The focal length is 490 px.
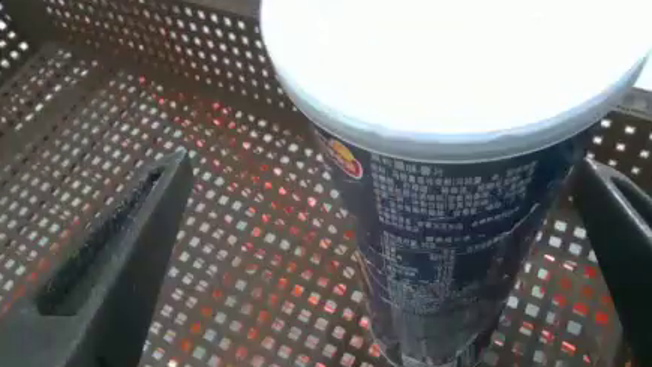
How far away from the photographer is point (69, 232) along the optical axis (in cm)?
33.1

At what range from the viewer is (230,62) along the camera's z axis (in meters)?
0.33

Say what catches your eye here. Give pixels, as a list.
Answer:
- can (447, 238)

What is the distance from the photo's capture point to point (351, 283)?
283 mm

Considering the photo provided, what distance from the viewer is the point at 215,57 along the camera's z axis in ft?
1.08
